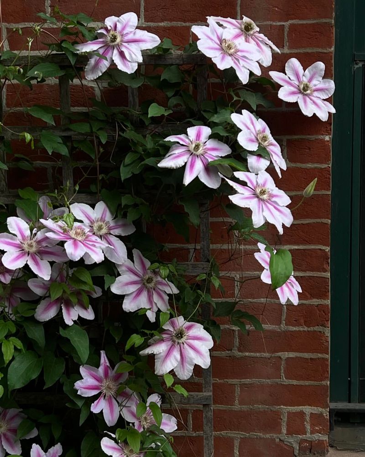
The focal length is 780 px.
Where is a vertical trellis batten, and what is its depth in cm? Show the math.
Pixel: (65, 122)
Opposite edges: (64, 74), (68, 196)
Size in pixels = √((68 − 64)² + (196 − 74)²) = 122 px
True size ≈ 29.7 cm
Distance from the camera = focal length × true size ÷ size in pixels = 780 × 29.7 ÷ 122 = 189.9 cm
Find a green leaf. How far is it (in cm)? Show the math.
Pixel: (280, 268)
Opposite edges: (277, 288), (283, 249)
Size in pixels = √((283 − 277)² + (288 − 249)²) = 39 px
True size ≈ 8.8 cm
Distance from the camera = focal length × true size ÷ size in pixels = 780 × 8.8 ÷ 39 = 176.0 cm
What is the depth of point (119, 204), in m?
1.88
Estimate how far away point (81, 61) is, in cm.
186.7
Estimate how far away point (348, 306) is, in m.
2.21
